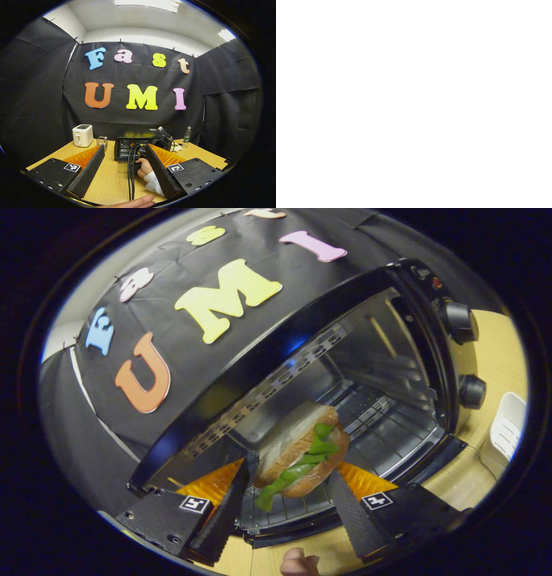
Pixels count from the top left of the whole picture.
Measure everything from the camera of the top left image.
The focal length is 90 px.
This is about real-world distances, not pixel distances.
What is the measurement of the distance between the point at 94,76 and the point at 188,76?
3.835ft

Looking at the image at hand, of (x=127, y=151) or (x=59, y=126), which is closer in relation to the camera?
(x=127, y=151)

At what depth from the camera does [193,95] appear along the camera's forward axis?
103.2 cm

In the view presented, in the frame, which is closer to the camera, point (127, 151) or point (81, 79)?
point (127, 151)

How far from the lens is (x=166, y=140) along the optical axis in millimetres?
395

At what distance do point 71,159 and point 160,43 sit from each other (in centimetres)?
161.3

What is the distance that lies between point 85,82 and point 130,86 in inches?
19.71

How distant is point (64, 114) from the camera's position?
2.464ft

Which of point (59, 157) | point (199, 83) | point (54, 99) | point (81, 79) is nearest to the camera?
point (59, 157)

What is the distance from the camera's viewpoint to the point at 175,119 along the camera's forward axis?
0.964 m

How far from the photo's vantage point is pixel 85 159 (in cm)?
7.8

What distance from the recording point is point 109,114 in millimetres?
870

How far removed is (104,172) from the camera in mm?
314

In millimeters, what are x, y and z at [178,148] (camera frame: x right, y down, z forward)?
(328, 389, 591)

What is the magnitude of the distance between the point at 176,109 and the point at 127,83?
632 millimetres

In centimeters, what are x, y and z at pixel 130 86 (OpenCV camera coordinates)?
(-7.8, -20.5, 94.9)

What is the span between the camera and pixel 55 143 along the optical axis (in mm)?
576
